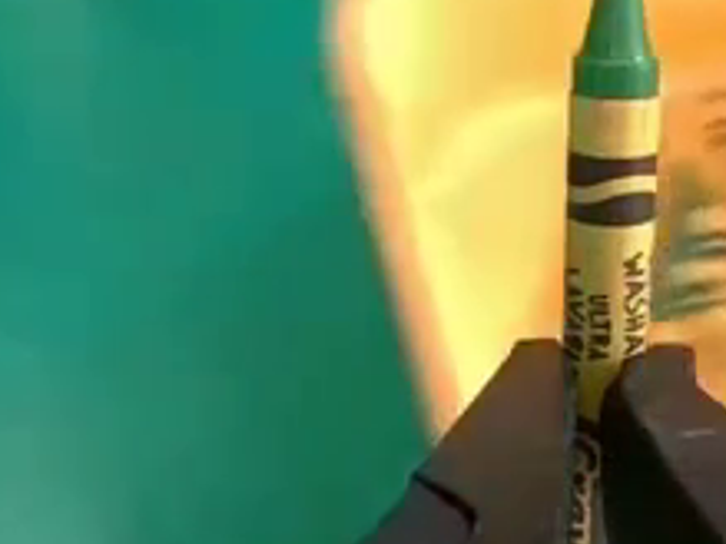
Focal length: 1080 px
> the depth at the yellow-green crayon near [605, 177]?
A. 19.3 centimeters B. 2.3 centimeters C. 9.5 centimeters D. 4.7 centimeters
C
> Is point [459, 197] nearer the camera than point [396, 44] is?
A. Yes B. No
B
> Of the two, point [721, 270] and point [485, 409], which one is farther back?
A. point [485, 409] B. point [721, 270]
B
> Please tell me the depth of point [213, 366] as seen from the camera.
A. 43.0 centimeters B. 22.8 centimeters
B
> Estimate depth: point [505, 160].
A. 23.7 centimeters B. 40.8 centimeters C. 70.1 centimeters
A
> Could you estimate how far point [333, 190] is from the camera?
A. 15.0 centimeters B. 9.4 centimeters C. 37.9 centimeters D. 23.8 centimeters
D
